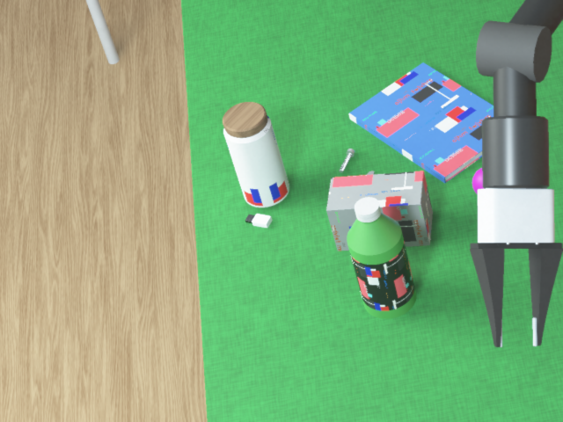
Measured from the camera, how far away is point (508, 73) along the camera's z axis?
1783 mm

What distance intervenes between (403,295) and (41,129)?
2.12m

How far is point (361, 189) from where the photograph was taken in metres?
2.21

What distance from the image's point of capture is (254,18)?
264.8 centimetres

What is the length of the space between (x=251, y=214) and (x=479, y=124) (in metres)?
0.33

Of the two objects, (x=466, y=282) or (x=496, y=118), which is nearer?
(x=496, y=118)

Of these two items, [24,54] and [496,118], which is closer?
[496,118]

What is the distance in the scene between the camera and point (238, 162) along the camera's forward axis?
7.482 feet

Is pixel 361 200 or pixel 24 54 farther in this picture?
pixel 24 54

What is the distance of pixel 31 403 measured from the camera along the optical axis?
3.47m

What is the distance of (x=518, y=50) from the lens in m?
1.77

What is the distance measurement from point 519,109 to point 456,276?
1.422ft

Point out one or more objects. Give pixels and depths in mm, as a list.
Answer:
- bottle [380, 261]: 2073 mm
- box [393, 199]: 2184 mm

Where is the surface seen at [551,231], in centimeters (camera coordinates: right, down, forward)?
(28.0, 2.1, 179.3)

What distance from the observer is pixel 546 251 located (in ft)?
5.88

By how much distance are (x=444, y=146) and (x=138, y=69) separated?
1.96m

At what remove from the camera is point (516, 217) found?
1.78 m

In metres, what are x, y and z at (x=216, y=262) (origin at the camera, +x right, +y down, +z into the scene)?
(-0.085, 0.068, 2.281)
